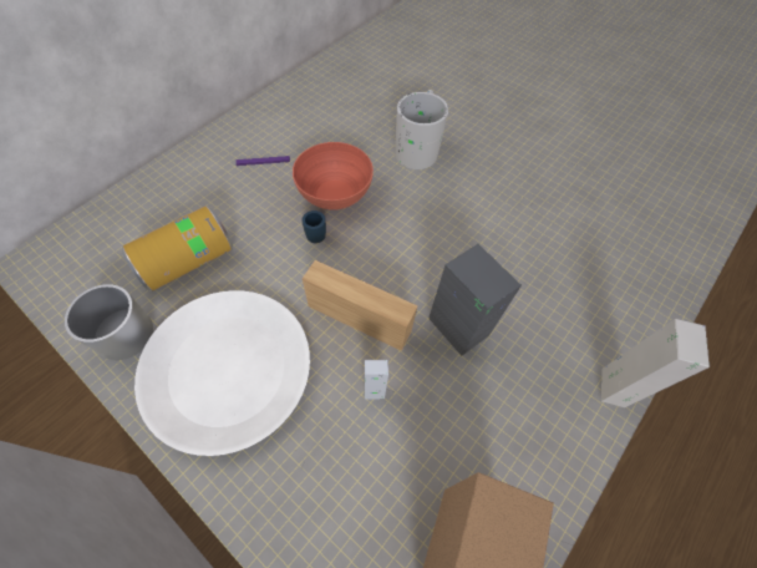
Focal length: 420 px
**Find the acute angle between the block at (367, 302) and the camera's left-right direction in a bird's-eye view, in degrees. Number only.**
26

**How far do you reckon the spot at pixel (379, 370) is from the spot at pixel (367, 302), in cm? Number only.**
9.1

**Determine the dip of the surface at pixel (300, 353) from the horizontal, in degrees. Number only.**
23

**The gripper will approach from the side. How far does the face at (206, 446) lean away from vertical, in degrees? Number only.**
67

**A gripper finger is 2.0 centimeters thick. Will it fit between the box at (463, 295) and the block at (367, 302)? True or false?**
True

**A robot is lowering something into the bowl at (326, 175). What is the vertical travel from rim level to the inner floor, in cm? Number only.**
4.8

